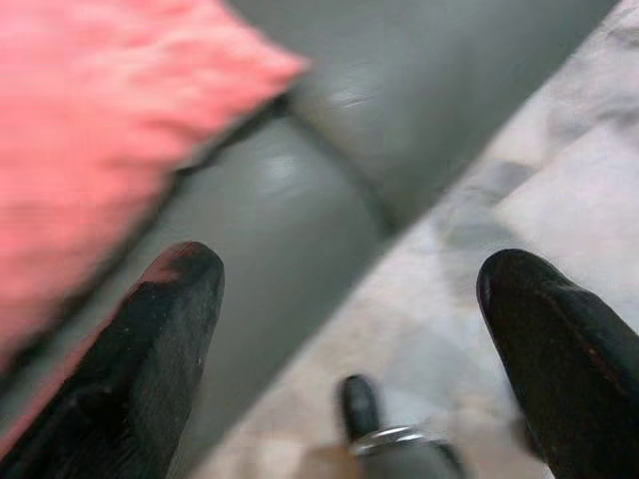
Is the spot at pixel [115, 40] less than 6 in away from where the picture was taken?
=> no
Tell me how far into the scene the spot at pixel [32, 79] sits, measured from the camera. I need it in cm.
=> 19 cm
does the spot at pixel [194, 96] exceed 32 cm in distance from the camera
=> no
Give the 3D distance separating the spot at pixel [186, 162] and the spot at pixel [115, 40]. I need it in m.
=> 0.07 m
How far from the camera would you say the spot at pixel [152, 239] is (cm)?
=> 24 cm
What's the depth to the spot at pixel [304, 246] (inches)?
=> 11 in
